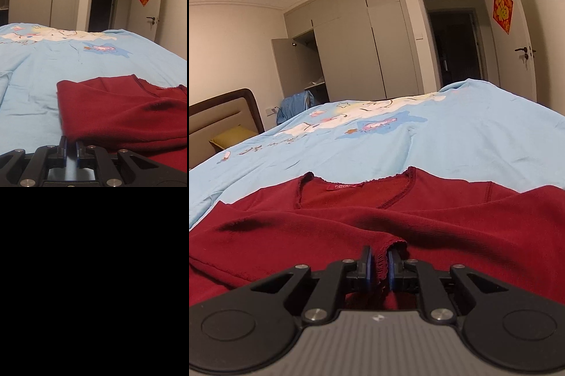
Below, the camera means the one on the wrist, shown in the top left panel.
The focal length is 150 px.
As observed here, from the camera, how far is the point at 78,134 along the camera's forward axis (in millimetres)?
140

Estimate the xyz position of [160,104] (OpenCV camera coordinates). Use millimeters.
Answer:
(114, 16, 230)

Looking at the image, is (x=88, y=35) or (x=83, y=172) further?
(x=88, y=35)

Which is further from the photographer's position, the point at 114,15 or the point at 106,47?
the point at 114,15

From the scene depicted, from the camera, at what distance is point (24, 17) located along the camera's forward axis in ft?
7.256

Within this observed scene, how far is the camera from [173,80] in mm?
469

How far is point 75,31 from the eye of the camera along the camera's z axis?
129.5cm

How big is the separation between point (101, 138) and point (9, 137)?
109 millimetres

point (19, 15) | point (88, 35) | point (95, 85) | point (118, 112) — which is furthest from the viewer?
point (19, 15)

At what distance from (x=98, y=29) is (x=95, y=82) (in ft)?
13.036

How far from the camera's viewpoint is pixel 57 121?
0.200 meters

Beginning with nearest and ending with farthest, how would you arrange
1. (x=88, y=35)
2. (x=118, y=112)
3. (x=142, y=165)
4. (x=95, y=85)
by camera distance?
(x=142, y=165) → (x=118, y=112) → (x=95, y=85) → (x=88, y=35)

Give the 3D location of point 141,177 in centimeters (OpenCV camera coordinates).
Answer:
(2.6, 4.1, 6.3)

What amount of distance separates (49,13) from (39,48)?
86.69 inches

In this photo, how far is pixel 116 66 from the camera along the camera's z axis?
1.568 feet

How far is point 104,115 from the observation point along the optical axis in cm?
17.8

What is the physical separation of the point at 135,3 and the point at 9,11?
2307mm

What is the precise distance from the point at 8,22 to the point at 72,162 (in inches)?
114.89

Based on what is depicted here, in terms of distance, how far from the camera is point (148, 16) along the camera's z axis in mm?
2012

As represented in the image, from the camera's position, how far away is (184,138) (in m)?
0.190

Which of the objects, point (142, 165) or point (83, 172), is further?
point (83, 172)

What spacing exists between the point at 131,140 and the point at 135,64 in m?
0.425

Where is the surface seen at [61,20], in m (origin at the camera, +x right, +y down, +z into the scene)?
(-0.533, -1.336, 2.407)
